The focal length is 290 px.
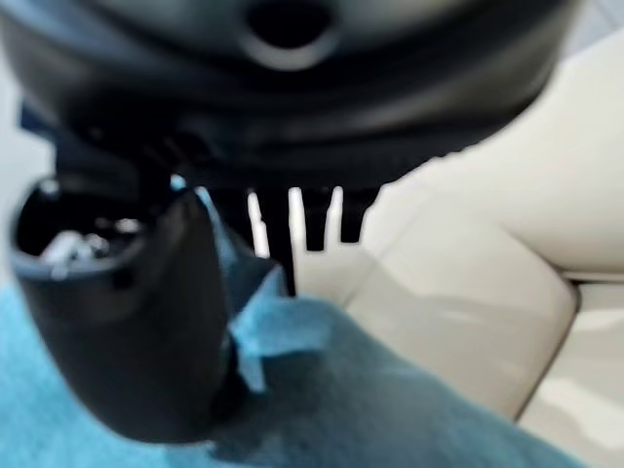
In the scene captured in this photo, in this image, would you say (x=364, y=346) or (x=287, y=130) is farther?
(x=364, y=346)

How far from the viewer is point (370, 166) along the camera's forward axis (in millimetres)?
65

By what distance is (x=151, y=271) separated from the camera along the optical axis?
0.061 metres

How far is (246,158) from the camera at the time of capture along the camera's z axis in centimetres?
6.1

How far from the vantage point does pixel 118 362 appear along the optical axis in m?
0.065

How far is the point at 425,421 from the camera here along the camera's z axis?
0.090 m

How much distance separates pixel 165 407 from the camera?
7.6cm

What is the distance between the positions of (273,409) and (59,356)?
0.184 ft

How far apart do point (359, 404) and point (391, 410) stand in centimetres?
1.0

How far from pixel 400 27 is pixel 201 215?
0.183 ft

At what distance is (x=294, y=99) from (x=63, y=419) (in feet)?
0.407

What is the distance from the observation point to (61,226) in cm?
6.3

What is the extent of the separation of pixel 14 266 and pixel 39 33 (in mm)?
41

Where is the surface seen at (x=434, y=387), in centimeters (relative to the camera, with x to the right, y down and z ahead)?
(4.0, 4.7, 9.7)

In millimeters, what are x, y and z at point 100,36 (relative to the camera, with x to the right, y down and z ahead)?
(-31, -31, 43)

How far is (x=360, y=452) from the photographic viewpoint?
8.3 centimetres

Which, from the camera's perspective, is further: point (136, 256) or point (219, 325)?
point (219, 325)

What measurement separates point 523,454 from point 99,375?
0.395ft

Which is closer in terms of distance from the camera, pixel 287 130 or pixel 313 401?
pixel 287 130

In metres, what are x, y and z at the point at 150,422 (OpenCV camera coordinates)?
(-0.042, 0.047, 0.078)

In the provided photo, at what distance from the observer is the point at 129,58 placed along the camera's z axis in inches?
1.75
